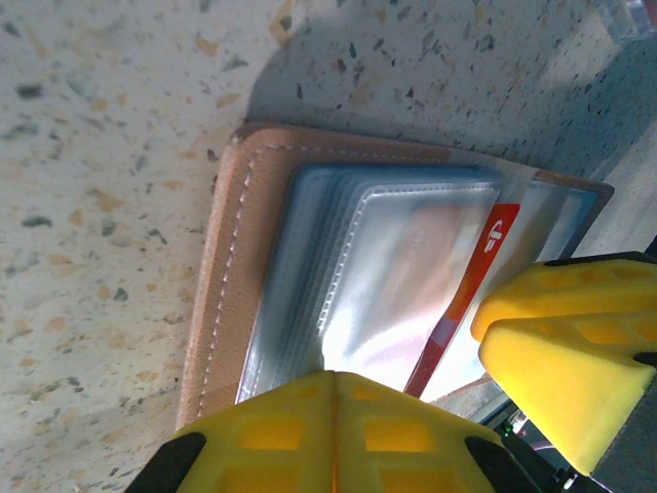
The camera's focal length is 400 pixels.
Prompt: Has the point at (629,152) got more than 0.1 m of space between it and the camera?
Response: yes

Prompt: The point at (447,140) is how far from the camera?
Response: 0.097 m

Prompt: What's the distance to the point at (380,361) from the camera position?
Response: 0.108 m

